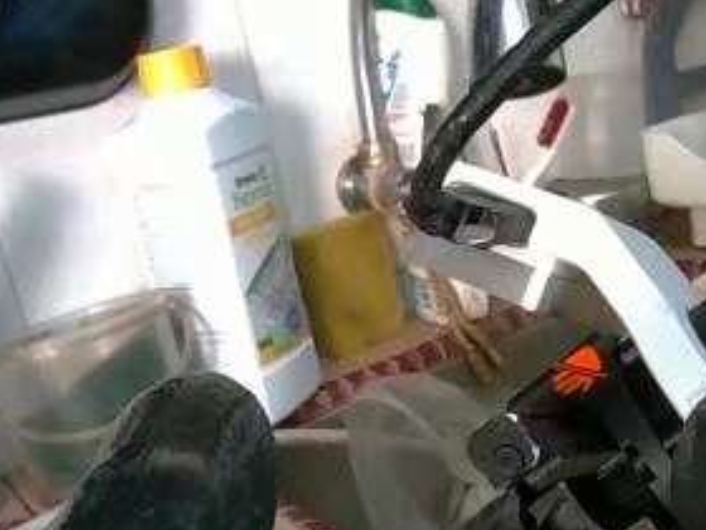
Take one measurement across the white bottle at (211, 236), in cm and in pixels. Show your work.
True size ≈ 8.5 cm
Endpoints: (142, 251), (283, 221)
Size in pixels = sqrt((283 - 142)^2 + (251 - 221)^2) = 144 px
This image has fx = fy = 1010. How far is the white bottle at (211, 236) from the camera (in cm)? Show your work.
Depth = focal length * true size / size in pixels = 1010 * 8.5 / 144 = 59.6 cm
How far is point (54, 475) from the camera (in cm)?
54.4
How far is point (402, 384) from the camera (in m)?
0.640
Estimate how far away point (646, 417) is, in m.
0.206
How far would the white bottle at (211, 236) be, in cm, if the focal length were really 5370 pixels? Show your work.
Depth = focal length * true size / size in pixels = 5370 * 8.5 / 144 = 317.0 cm
